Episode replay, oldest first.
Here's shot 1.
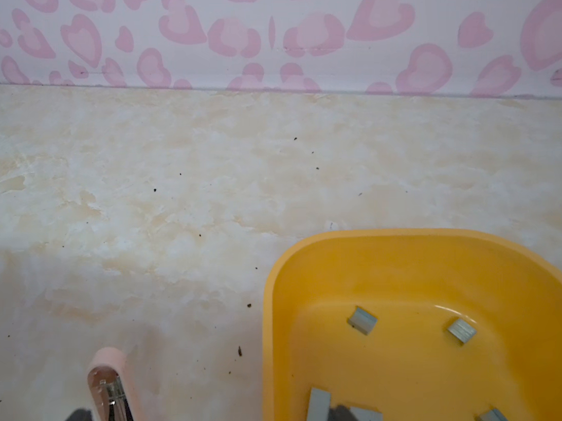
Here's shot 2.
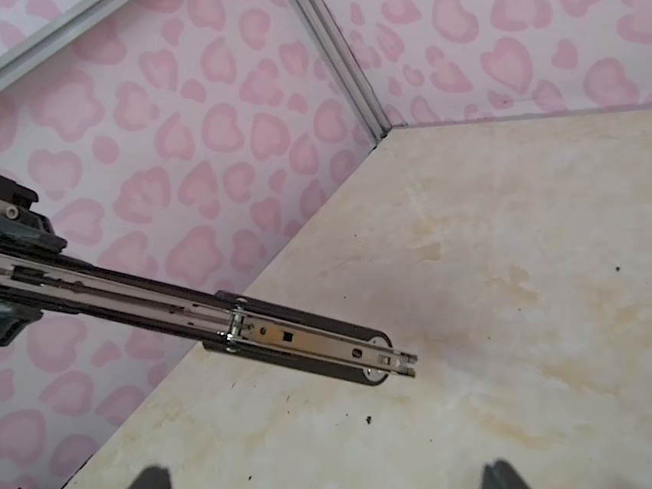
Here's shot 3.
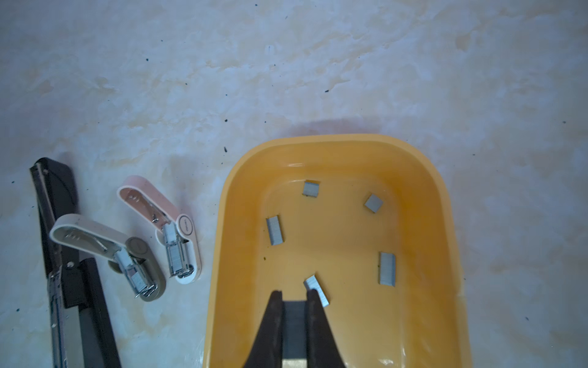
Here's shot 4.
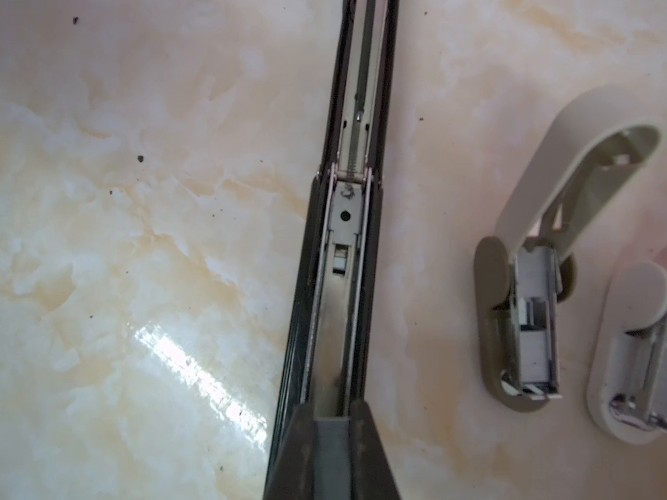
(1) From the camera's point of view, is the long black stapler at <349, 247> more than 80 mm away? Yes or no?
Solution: yes
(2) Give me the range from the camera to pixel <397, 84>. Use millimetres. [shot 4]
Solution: 153
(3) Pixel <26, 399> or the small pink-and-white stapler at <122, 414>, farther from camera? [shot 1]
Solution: pixel <26, 399>
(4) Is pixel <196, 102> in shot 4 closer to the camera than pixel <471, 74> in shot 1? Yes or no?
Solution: yes
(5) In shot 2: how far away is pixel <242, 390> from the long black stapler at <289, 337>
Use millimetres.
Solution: 303
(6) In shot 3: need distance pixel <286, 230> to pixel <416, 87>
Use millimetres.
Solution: 201
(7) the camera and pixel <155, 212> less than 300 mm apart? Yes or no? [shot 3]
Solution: yes
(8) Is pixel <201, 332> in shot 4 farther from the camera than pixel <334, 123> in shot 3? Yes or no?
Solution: no
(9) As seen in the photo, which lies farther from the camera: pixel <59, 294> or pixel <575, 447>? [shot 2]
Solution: pixel <575, 447>
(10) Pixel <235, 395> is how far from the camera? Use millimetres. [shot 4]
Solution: 141
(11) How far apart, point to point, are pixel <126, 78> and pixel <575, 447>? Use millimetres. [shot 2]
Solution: 657
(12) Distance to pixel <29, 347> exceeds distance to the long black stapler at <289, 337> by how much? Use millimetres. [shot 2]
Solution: 385
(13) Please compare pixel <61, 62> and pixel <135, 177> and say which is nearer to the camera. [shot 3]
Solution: pixel <135, 177>
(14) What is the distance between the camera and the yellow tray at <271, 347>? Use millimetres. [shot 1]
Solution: 185
